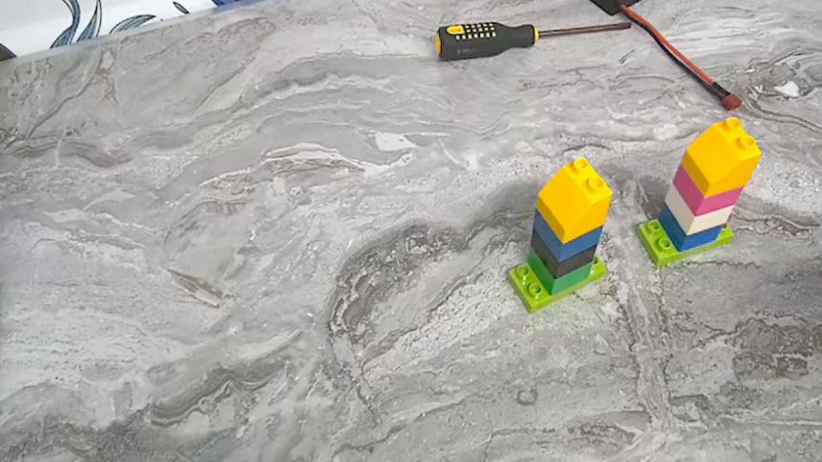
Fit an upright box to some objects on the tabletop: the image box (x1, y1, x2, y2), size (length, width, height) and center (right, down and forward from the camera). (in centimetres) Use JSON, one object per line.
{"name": "toy block tower", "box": [510, 158, 612, 311], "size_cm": [5.9, 3.1, 9.9], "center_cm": [10.0, 0.8, 41.2]}
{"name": "toy block tower", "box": [639, 118, 762, 266], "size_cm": [6.2, 3.2, 9.6], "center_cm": [20.3, -1.9, 42.8]}

